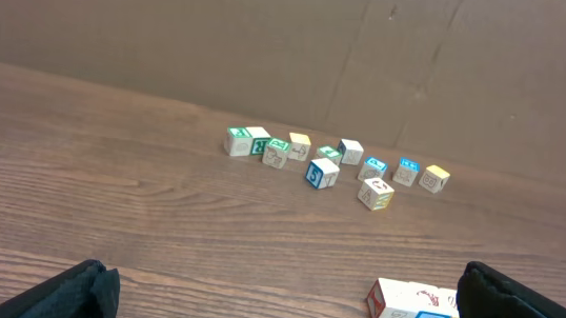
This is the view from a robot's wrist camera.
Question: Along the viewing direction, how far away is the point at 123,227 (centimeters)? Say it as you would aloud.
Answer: thirty-two centimetres

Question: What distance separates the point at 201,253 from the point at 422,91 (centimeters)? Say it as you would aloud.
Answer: forty-nine centimetres

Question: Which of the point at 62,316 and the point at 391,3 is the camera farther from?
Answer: the point at 391,3

